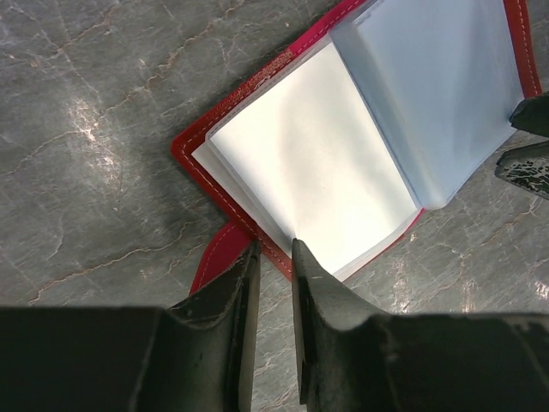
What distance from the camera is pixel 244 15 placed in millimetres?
121

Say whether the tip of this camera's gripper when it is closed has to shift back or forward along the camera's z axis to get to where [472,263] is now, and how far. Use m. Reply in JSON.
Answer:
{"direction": "forward", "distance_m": 0.051}

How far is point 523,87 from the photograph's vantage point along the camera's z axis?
0.545 feet

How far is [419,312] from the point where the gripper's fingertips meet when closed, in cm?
10.9

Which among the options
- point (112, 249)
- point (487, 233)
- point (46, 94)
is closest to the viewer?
point (46, 94)

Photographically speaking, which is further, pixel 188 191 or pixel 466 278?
pixel 466 278

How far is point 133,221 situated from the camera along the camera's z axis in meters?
0.133

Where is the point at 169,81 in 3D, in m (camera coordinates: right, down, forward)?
(-0.040, -0.045, 0.121)

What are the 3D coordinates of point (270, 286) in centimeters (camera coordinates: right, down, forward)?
(-0.4, 3.8, 16.3)

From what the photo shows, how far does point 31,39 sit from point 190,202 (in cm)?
7.4

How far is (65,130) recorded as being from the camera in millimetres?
116

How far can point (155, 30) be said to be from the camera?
0.376ft

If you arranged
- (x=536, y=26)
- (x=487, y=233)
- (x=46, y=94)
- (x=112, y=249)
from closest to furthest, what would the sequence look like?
1. (x=46, y=94)
2. (x=112, y=249)
3. (x=536, y=26)
4. (x=487, y=233)

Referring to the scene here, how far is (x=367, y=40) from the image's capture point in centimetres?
12.4

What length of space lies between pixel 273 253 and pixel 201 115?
0.067 meters

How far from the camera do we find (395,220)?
6.51 inches

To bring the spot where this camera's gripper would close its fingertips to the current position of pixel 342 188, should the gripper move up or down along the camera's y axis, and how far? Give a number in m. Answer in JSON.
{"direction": "up", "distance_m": 0.028}

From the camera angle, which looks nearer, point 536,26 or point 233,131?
point 233,131

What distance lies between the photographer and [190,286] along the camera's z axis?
15.0 cm

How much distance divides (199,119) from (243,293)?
0.070 metres

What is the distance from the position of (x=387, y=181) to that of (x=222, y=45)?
0.092 metres

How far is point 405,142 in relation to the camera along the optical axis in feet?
0.482

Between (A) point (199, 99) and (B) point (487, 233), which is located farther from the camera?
(B) point (487, 233)

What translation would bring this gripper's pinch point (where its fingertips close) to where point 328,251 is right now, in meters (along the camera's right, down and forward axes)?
(0.025, 0.001, 0.007)

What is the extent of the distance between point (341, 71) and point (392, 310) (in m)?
0.134

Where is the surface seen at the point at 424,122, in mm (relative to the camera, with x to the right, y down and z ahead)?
(62, -37, 145)

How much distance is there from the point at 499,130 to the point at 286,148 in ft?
0.364
